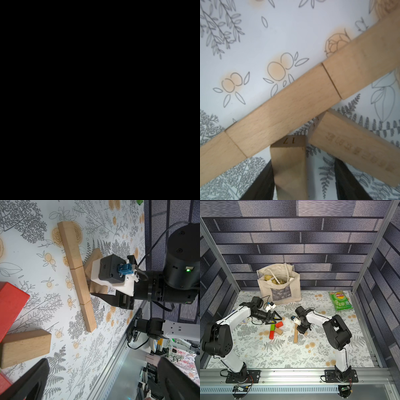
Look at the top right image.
the three-block tan stem at column 280, row 110 left or right of hand - left
the three-block tan stem at column 280, row 110 range from camera - 7.1 cm
